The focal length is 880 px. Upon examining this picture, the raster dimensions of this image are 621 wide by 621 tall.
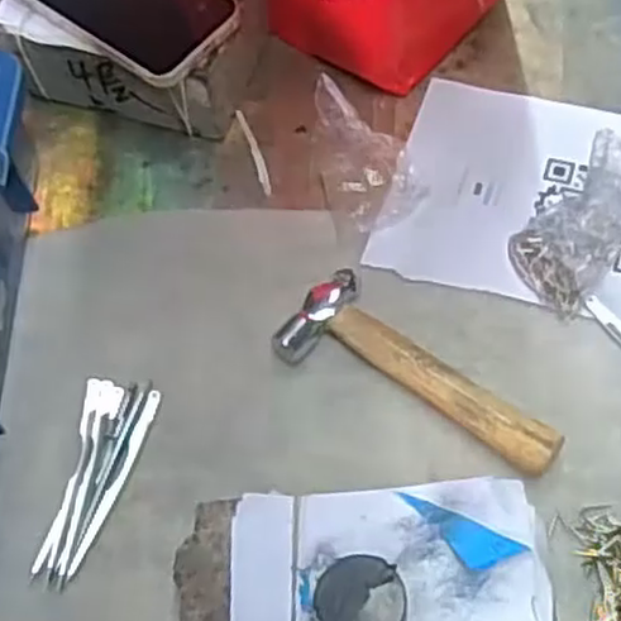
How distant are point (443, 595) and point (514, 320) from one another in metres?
0.168

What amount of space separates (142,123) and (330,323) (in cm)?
19.6

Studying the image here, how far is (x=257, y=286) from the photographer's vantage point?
497 millimetres

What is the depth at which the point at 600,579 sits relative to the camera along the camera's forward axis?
40.9 centimetres

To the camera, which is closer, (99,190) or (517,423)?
(517,423)

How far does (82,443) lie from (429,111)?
0.933 ft

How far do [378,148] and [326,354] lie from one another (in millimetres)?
131

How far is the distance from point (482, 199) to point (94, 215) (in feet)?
0.764

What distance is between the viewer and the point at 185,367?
47.9 centimetres

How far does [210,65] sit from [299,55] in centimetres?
8.5

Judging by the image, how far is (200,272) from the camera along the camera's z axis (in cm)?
49.9

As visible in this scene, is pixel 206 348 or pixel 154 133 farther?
pixel 154 133

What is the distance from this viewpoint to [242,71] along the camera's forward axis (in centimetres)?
56.9

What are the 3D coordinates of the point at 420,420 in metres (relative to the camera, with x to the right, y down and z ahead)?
(0.057, 0.057, 0.453)

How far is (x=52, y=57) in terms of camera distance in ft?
1.793

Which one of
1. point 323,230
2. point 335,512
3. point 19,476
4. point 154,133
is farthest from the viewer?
point 154,133

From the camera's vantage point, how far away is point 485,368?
0.462 meters

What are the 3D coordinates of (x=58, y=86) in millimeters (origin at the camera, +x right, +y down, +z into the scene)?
(-160, -143, 568)

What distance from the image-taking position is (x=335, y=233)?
51.5 cm

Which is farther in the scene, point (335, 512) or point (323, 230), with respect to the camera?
point (323, 230)

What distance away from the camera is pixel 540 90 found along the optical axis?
55.7 cm

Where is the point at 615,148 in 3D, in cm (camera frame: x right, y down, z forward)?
(15.8, -8.4, 45.3)

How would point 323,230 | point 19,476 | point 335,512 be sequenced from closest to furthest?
point 335,512
point 19,476
point 323,230
